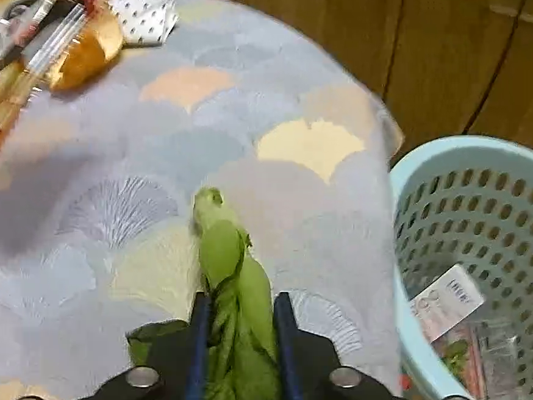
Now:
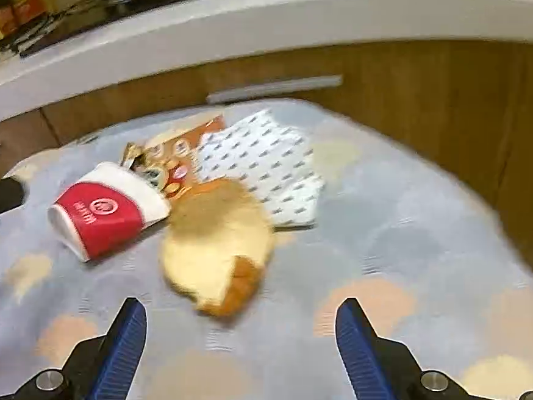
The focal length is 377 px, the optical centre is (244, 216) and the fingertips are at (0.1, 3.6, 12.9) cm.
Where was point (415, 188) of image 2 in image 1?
[261, 28]
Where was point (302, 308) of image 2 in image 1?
[135, 85]
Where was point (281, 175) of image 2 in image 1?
[140, 4]
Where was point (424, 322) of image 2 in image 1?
[242, 92]
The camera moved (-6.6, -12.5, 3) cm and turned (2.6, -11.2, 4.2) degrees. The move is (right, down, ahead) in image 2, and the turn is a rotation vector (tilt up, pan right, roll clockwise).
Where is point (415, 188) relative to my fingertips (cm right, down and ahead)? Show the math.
In image 1: (261, 28)
Lens distortion: too large to triangulate
Estimated depth ≈ 25.2 cm
Right of the camera ≈ 12.4 cm
Down from the camera ≈ -2.0 cm
Offset = (right, down, depth) − fingertips = (12.4, -2.0, 25.2) − (0.1, 3.6, 12.9) = (12.3, -5.6, 12.3) cm
If I closed now, would that point be between the fingertips? no
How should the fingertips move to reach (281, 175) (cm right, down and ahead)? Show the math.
In image 1: (140, 4)
Lens distortion: too large to triangulate
Estimated depth ≈ 24.5 cm
Right of the camera = (x − centre x) × depth / focal length = (281 − 244) × 24.5 / 377 = 2.4 cm
Down from the camera = (y − centre y) × depth / focal length = (175 − 216) × 24.5 / 377 = -2.7 cm
Offset = (right, down, depth) − fingertips = (2.4, -2.7, 24.5) − (0.1, 3.6, 12.9) = (2.3, -6.3, 11.6) cm
If I closed now, would that point be between the fingertips? no
